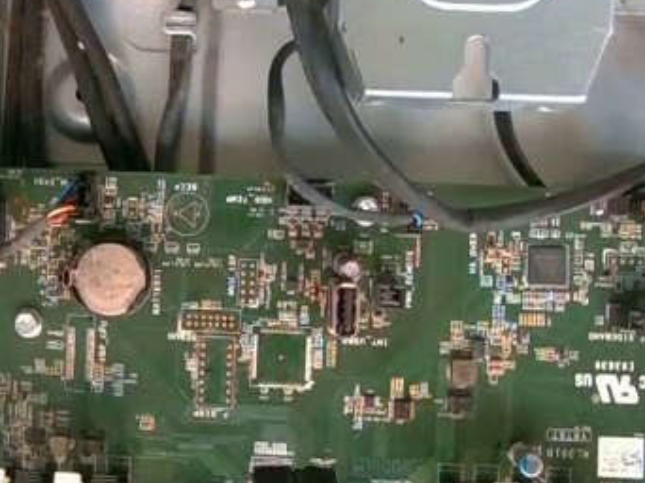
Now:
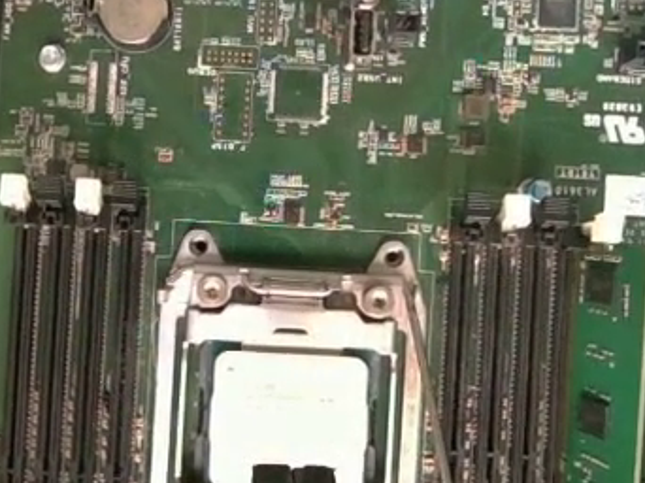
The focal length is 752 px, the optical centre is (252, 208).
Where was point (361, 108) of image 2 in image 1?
[346, 372]
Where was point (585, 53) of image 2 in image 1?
[576, 311]
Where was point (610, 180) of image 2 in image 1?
[602, 441]
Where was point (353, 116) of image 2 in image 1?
[338, 380]
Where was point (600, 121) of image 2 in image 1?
[592, 381]
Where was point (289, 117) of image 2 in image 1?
[272, 383]
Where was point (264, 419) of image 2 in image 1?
out of view
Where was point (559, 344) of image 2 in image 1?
out of view
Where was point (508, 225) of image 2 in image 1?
out of view
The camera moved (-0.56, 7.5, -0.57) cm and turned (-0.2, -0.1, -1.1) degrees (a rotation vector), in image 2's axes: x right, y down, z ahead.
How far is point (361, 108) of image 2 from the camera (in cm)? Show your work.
In image 1: (346, 372)
Lens distortion: small
Corrected for the turn = (346, 372) rotated by (0.2, 0.1, 1.1) degrees = (344, 371)
Parallax in y = 371 - 108 = 263 px
Pixels from centre = 371 - 208 = 163 px
Depth = (focal length * move down - pixels from centre * move ahead) / parallax = (752 * 7.5 - 163 * (-0.57)) / 263 = (5640 - (-92.91)) / 263 = 5732.91 / 263 = 21.8 cm
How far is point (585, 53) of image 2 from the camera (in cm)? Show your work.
In image 1: (576, 311)
Lens distortion: small
Corrected for the turn = (576, 311) rotated by (0.2, 0.1, 1.1) degrees = (575, 315)
Parallax in y = 315 - 53 = 262 px
Pixels from centre = 315 - 208 = 107 px
Depth = (focal length * move down - pixels from centre * move ahead) / parallax = (752 * 7.5 - 107 * (-0.57)) / 262 = (5640 - (-60.99)) / 262 = 5700.99 / 262 = 21.8 cm
